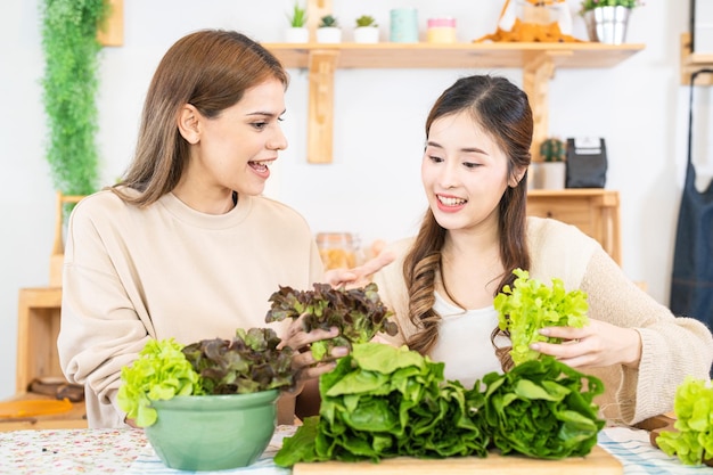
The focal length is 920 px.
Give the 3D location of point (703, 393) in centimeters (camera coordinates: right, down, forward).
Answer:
(53, 24, 141)

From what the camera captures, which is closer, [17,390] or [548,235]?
[548,235]

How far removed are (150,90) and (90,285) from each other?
501mm

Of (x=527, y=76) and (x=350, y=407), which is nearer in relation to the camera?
(x=350, y=407)

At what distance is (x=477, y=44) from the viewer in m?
3.69

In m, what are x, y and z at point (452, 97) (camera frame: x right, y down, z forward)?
(0.22, -0.33, 2.14)

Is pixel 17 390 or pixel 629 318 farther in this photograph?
pixel 17 390

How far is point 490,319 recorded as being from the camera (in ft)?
6.93

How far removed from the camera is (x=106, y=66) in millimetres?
3957

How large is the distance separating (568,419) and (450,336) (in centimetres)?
81

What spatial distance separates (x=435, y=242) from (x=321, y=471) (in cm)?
103

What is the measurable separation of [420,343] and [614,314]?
440 mm

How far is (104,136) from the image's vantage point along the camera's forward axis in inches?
157

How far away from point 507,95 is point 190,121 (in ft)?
2.43

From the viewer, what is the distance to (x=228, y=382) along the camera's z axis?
4.38 feet

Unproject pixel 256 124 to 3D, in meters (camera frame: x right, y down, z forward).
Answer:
(-0.23, -0.26, 2.14)

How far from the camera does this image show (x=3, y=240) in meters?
3.98

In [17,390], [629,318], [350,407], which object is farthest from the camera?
[17,390]

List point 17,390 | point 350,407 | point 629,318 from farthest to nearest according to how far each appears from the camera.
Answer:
1. point 17,390
2. point 629,318
3. point 350,407

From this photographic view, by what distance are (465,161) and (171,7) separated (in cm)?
233

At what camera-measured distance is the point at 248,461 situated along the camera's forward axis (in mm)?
1390

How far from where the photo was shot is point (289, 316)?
1497 millimetres

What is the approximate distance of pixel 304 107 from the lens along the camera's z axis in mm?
3975
